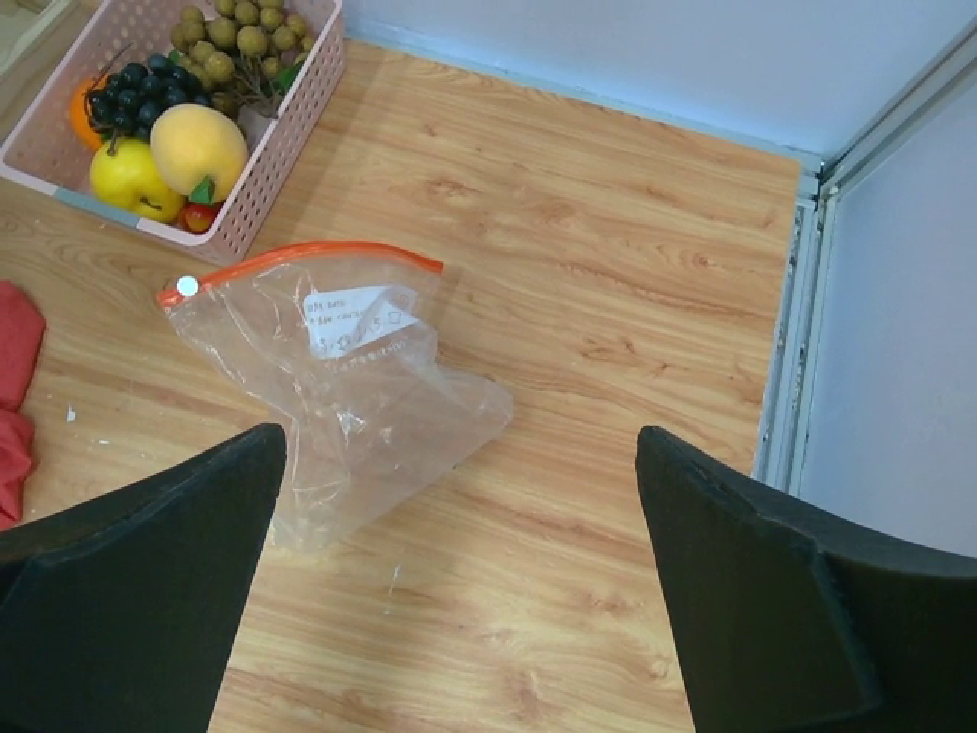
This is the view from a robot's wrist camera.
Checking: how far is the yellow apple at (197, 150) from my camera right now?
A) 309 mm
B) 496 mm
B
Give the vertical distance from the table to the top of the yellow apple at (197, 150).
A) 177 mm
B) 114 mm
B
